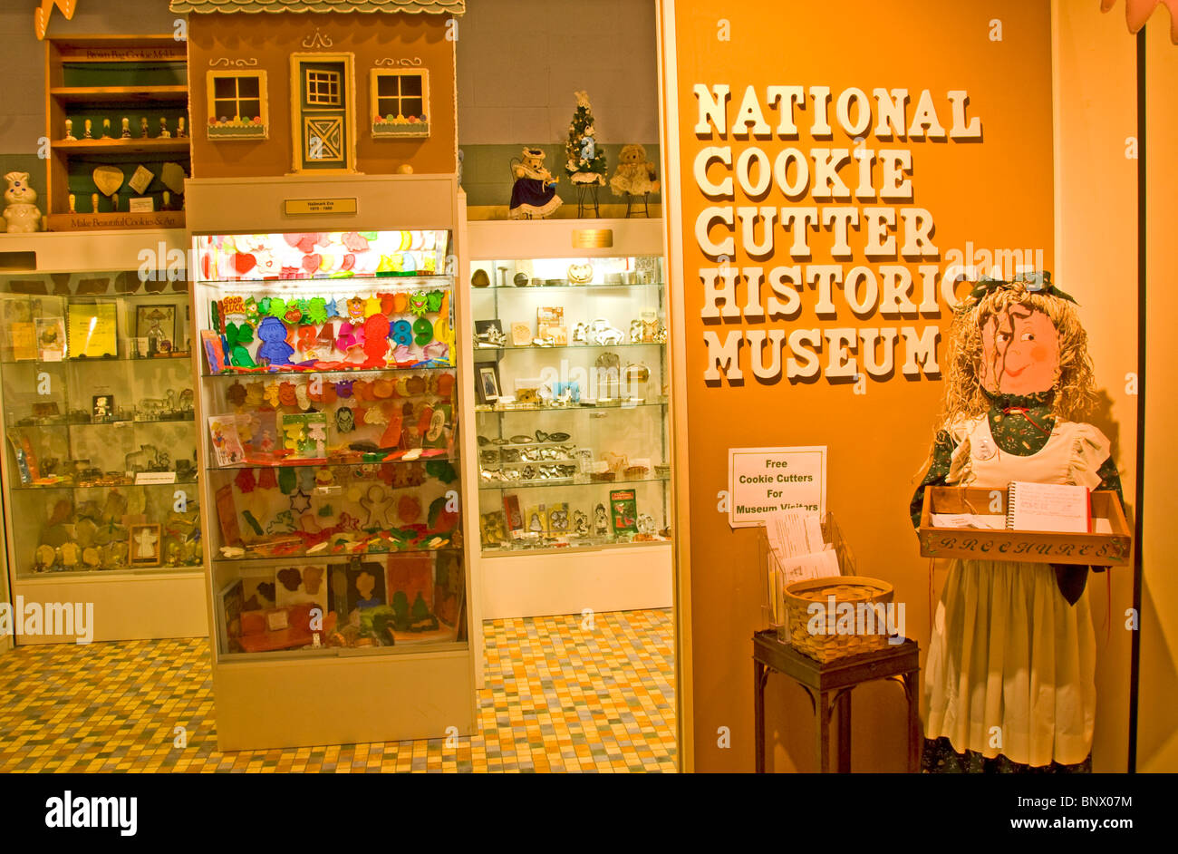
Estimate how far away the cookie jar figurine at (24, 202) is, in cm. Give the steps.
Opposite edges: (22, 171), (22, 232)
Real size ≈ 36.9 cm
Size in the image = 232 - 171 = 61 px
Focal length ≈ 830 px
Depth = focal length * real size / size in the image = 830 * 36.9 / 61 = 502.1 cm
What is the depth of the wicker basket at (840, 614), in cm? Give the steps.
Opposite edges: (785, 619), (897, 619)
Real size ≈ 31.8 cm
Size in the image = 897 - 785 = 112 px
Depth = focal length * real size / size in the image = 830 * 31.8 / 112 = 235.7 cm
